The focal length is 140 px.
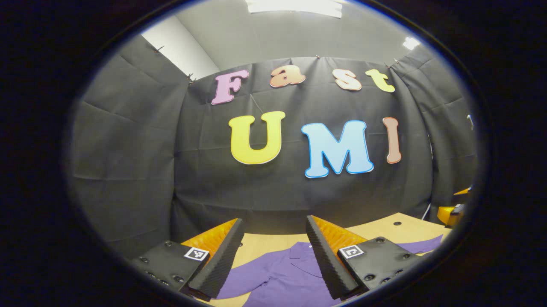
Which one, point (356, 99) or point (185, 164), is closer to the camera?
point (356, 99)

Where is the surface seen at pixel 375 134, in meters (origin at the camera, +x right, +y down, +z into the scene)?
(0.621, -0.157, 0.653)

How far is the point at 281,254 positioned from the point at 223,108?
1102mm

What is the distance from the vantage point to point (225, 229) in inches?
4.44

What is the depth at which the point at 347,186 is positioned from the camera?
648mm

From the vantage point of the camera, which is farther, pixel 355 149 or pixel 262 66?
pixel 262 66

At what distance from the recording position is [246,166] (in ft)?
2.573

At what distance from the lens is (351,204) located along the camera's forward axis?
0.633 metres

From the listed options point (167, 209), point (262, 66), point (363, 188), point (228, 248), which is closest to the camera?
point (228, 248)

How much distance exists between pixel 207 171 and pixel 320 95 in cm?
94.9

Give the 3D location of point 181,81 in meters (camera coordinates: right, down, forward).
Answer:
(-1.006, -0.943, 1.021)

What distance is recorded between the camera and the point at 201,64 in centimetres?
201.5

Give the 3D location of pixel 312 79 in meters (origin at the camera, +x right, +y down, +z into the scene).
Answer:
(0.287, -0.641, 0.827)

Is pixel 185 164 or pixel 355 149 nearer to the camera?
pixel 355 149

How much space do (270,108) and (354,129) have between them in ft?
1.801

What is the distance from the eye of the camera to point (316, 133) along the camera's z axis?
2.396ft

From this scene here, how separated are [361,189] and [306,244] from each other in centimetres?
44.6

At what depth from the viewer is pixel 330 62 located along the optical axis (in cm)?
82.7

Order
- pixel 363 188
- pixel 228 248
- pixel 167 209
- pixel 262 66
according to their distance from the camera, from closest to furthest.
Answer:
pixel 228 248 < pixel 363 188 < pixel 167 209 < pixel 262 66

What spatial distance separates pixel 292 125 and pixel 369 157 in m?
0.510

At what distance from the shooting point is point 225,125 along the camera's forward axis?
0.882 m

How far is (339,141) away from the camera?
2.263 feet

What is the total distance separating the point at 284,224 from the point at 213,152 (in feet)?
2.211
